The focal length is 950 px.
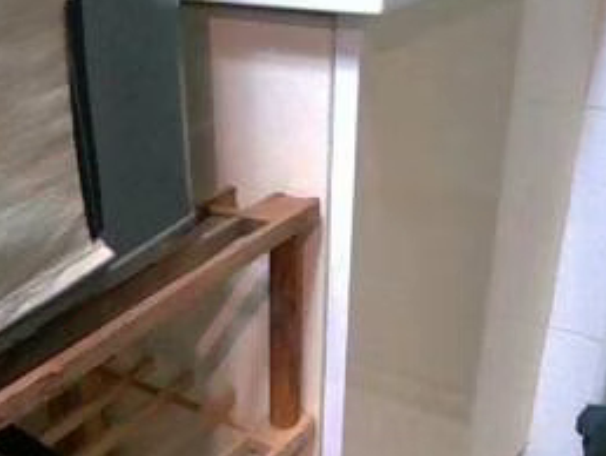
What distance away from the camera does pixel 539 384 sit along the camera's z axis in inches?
47.27

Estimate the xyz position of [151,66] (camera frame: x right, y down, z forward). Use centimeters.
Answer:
(-8.2, -8.5, 51.1)

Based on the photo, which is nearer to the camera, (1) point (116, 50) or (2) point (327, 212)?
(1) point (116, 50)

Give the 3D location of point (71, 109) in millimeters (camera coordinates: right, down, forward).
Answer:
(-111, -56, 452)

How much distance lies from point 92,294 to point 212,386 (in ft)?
0.830

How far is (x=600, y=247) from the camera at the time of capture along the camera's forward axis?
112.3cm

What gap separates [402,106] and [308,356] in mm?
192

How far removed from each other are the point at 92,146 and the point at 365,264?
27.6 centimetres

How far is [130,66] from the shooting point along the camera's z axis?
491 mm

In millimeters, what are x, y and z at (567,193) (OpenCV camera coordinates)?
(285, -34, 1086)

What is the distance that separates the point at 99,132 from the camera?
47.6 cm

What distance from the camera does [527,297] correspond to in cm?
105.6

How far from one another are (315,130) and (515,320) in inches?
18.88

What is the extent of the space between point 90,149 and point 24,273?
73 mm

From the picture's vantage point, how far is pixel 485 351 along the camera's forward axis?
3.212ft

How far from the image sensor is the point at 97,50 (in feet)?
1.519

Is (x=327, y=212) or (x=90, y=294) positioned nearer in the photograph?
(x=90, y=294)

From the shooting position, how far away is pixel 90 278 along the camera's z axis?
0.483 meters

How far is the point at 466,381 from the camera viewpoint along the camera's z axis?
95.3cm

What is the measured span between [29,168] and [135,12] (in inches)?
4.18

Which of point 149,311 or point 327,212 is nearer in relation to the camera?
point 149,311
